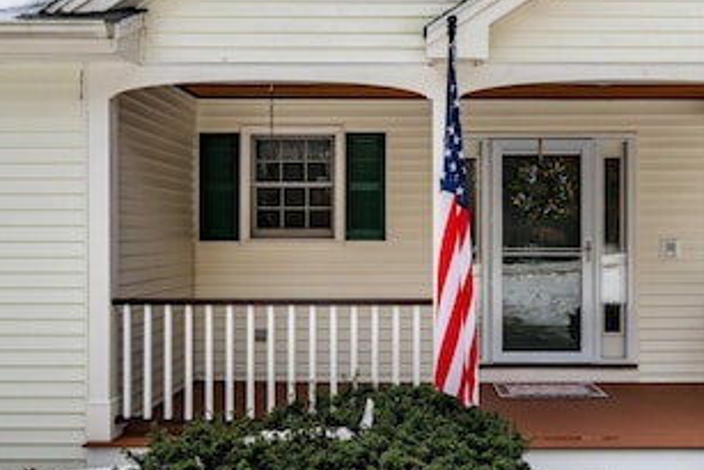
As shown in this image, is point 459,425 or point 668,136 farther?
point 668,136

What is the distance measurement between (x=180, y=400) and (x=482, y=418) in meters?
3.22

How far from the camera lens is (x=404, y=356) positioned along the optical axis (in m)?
7.41

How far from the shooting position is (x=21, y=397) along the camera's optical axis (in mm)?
6430

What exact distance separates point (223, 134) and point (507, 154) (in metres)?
2.64

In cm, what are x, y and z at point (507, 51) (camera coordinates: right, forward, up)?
(105, 544, 124)

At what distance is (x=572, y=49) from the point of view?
5.37 metres

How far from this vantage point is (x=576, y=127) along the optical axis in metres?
7.36

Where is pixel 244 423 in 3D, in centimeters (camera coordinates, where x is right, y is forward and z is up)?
(-56, 482, -102)

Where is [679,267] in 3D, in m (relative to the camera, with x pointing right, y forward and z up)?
(3.02, 7.31, -0.31)

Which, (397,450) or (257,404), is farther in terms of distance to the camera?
(257,404)

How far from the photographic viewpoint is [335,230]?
25.6 ft

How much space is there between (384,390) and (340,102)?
3.29 m

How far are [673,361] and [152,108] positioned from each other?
5.05m

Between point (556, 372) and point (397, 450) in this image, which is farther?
point (556, 372)

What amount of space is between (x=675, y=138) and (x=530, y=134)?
134 cm

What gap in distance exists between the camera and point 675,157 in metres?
7.26

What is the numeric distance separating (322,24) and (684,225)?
3.86 m

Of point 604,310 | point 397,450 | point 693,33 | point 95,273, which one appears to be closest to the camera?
point 397,450

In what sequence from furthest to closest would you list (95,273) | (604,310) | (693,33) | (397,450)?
(604,310) → (95,273) → (693,33) → (397,450)

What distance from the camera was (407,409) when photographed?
16.2ft

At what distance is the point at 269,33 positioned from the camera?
19.0 ft

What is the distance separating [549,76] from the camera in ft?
17.8
